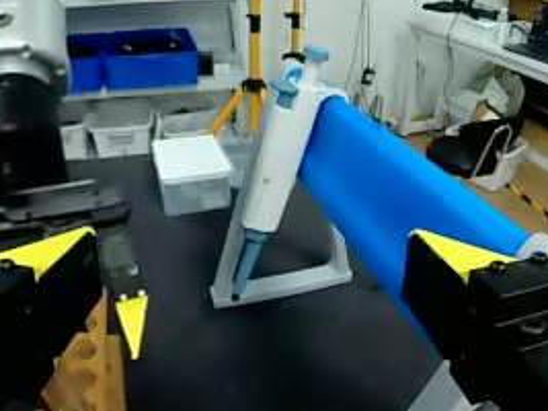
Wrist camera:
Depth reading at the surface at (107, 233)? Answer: 257 millimeters
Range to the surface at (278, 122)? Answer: 292 millimeters
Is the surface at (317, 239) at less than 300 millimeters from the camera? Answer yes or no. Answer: no
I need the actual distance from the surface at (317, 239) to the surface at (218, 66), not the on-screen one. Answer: 1574 millimeters
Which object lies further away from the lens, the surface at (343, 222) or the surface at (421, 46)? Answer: the surface at (421, 46)
